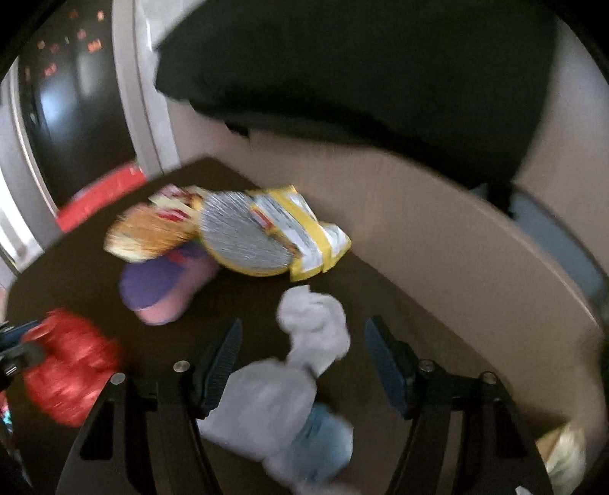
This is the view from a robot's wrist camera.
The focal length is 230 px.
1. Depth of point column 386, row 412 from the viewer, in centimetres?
13.6
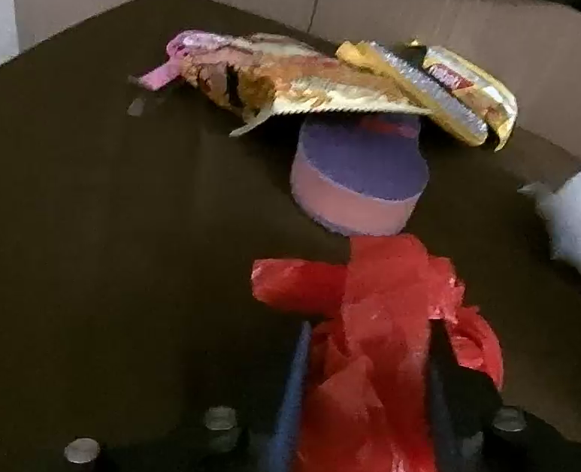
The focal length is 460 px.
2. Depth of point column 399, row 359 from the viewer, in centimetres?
10.3
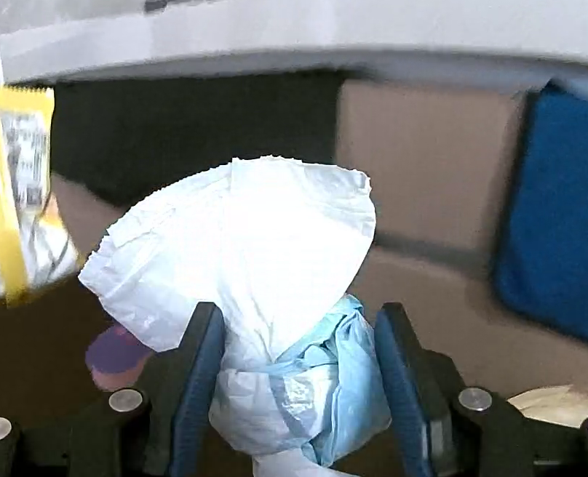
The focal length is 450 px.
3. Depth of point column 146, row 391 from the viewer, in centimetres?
8.1
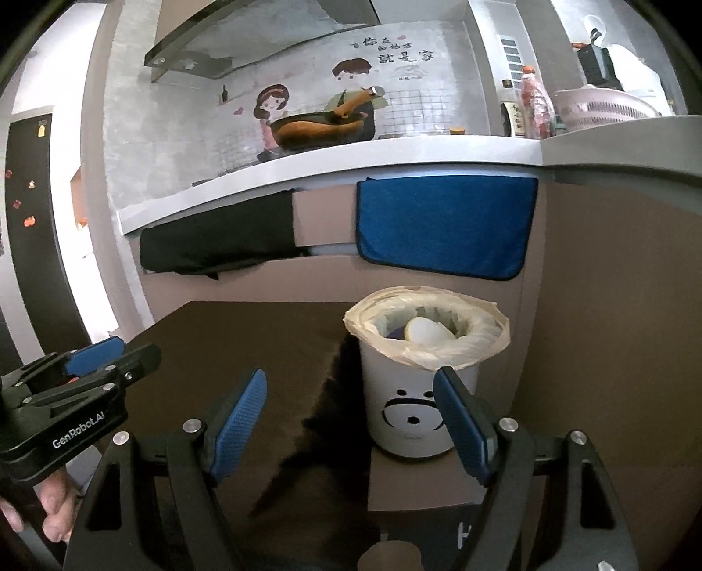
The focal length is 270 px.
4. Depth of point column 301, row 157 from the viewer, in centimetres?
50.3
